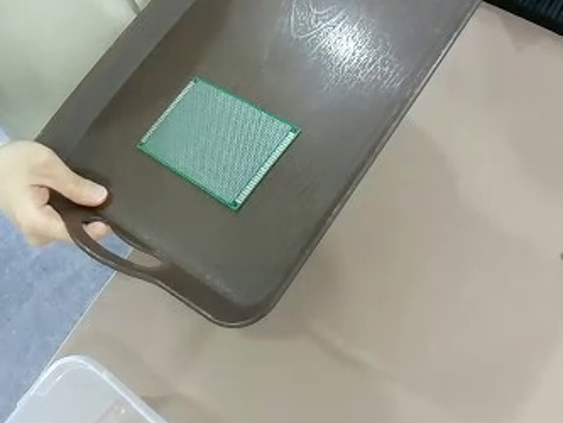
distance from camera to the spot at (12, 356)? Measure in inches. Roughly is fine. about 62 inches
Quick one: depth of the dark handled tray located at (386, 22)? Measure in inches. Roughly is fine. about 20 inches
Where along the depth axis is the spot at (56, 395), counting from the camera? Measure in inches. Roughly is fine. about 21 inches
